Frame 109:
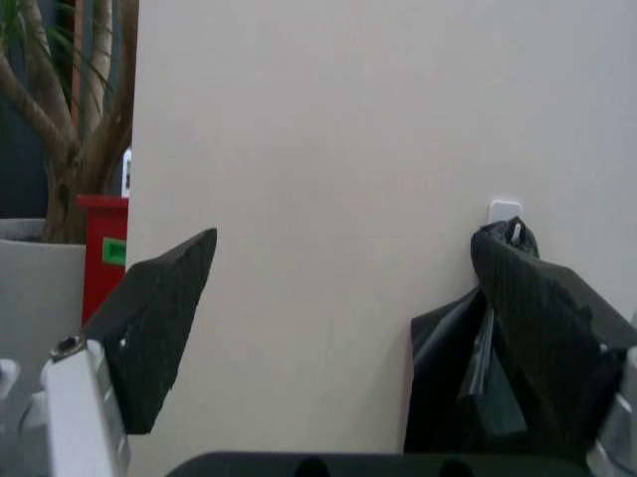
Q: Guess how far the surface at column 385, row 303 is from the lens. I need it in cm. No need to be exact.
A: About 51 cm
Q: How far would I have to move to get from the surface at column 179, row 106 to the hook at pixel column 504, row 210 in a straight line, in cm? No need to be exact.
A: About 52 cm
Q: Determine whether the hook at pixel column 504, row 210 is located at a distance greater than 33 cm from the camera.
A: Yes
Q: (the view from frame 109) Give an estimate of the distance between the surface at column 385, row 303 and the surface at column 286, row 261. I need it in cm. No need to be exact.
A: About 17 cm
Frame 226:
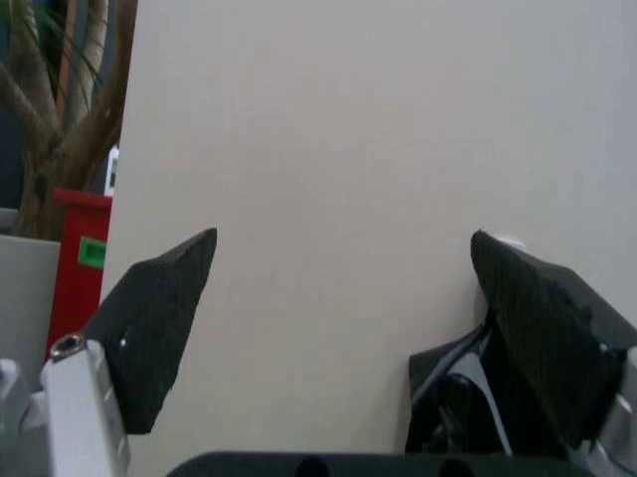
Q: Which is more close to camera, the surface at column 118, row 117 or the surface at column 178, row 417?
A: The surface at column 178, row 417
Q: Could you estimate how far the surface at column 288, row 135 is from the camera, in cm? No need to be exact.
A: About 48 cm
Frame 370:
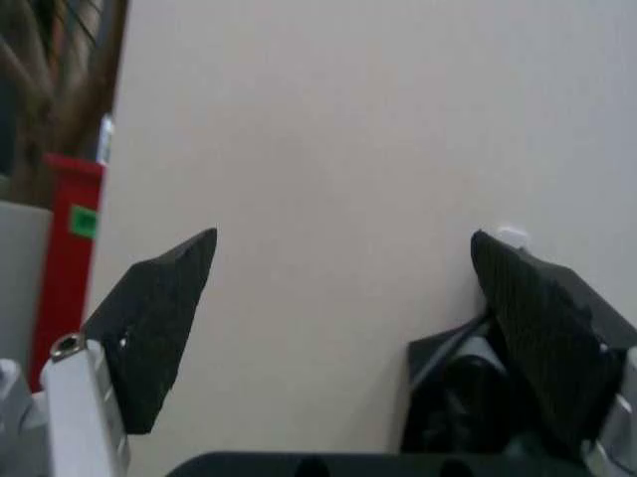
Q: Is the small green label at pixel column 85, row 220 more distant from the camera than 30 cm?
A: Yes
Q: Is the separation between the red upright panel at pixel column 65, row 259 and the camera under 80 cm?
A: Yes
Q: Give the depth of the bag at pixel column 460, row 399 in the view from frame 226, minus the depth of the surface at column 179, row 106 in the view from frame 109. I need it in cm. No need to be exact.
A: -7 cm
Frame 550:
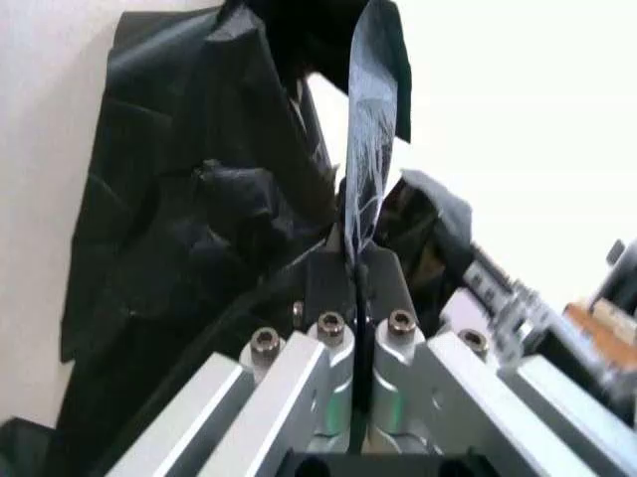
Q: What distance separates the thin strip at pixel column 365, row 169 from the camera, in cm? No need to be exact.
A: About 12 cm
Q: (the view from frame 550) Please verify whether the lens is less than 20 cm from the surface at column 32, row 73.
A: No
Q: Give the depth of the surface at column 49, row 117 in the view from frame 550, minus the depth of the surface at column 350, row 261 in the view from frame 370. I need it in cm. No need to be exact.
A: -16 cm
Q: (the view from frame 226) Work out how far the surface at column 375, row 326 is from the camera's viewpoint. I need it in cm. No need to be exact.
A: About 49 cm
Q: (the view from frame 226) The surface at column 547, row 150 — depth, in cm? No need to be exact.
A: About 49 cm
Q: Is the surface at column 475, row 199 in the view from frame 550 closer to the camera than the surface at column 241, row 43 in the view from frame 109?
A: No
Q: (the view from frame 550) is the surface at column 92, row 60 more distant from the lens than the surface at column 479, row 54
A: No
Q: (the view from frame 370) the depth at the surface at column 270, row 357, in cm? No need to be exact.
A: About 47 cm
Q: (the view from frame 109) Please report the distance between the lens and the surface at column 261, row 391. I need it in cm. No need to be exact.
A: About 52 cm
